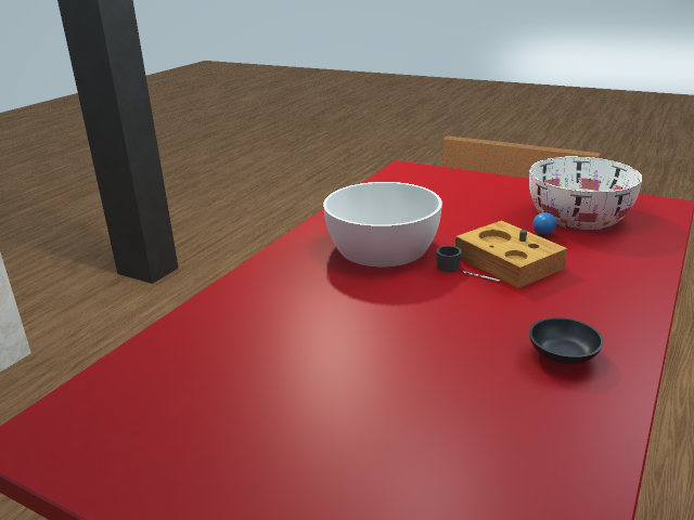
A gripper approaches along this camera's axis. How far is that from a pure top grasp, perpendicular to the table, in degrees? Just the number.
63
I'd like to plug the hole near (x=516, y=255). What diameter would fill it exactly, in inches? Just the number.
1.2
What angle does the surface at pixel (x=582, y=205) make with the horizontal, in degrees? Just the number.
83
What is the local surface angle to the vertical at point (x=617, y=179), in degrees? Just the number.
9
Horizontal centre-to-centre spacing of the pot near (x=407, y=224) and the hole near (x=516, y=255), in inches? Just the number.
8.2
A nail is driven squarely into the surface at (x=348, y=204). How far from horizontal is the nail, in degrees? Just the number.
10
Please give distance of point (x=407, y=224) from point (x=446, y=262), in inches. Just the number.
3.2
